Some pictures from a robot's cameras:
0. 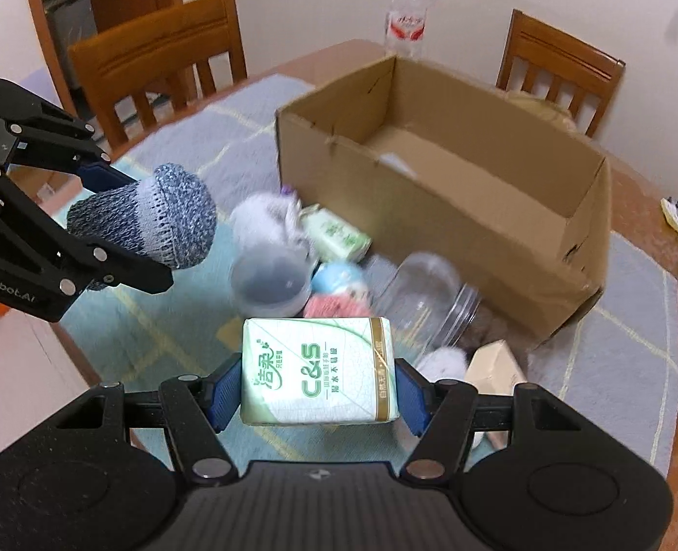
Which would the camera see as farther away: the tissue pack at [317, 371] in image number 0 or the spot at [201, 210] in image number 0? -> The spot at [201, 210] in image number 0.
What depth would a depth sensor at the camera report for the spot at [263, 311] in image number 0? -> Approx. 0.213 metres.
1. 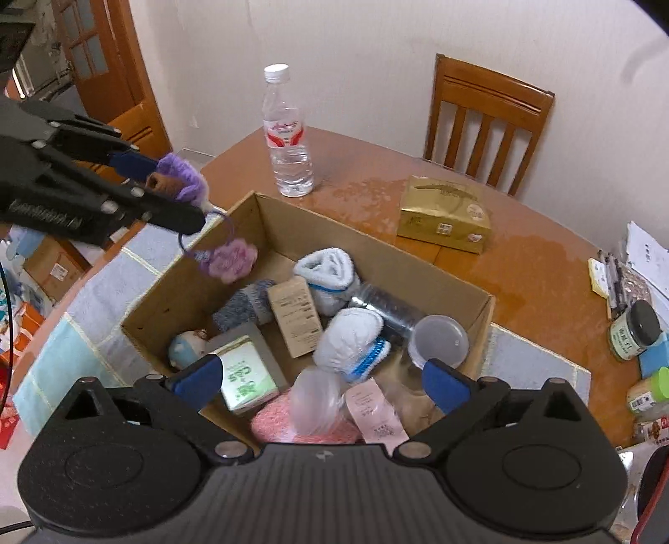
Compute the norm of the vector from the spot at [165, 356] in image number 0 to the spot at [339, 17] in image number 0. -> Approx. 1.435 metres.
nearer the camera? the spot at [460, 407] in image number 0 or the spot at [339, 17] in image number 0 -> The spot at [460, 407] in image number 0.
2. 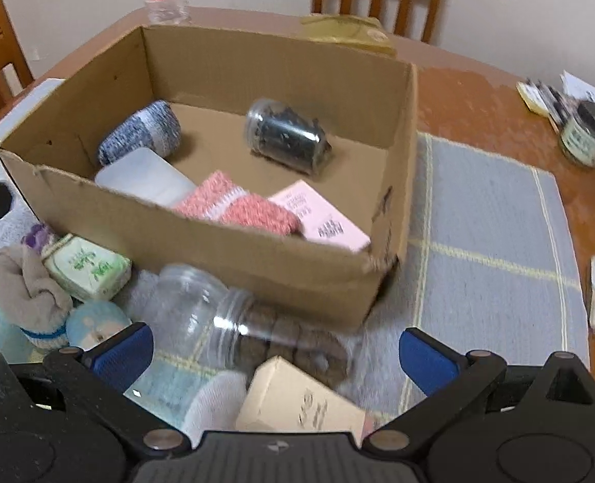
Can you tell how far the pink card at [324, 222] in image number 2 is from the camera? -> Approx. 0.285 metres.
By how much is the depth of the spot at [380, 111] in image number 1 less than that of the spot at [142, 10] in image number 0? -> 0.420 metres.
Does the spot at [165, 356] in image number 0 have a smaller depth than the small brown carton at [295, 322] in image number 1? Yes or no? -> Yes.
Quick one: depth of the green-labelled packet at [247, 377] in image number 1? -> Approx. 0.263 metres.
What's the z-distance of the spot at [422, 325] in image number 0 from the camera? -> Approx. 0.292 metres.
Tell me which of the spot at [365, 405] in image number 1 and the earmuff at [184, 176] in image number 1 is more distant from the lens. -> The spot at [365, 405] in image number 1.
